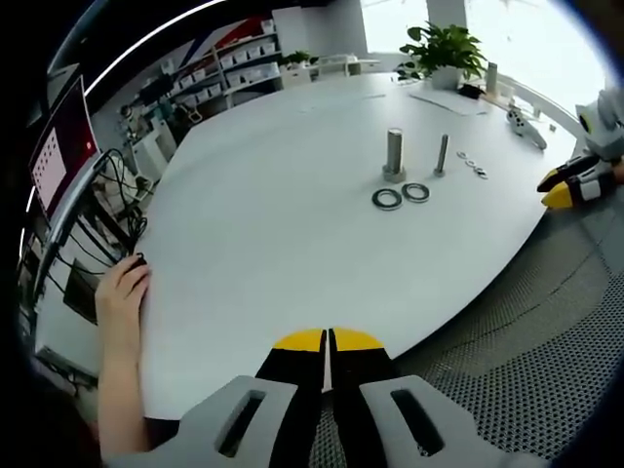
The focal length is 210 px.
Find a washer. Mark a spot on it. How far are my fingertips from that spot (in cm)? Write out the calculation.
Where the fingertips would meet: at (319, 316), depth: about 12.4 cm
Washer: at (377, 194), depth: about 24.0 cm
Ahead = object depth - fingertip depth = 24.0 - 12.4 = 11.6 cm
Right of the fingertips: about 6.9 cm
Down from the fingertips: about -10.2 cm
Straight-line distance = sqrt(ahead^2 + right^2 + down^2) = sqrt(11.6^2 + 6.9^2 + (-10.2)^2) = 16.9 cm
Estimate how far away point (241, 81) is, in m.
3.146
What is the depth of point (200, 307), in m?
0.183
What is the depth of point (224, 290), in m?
0.193
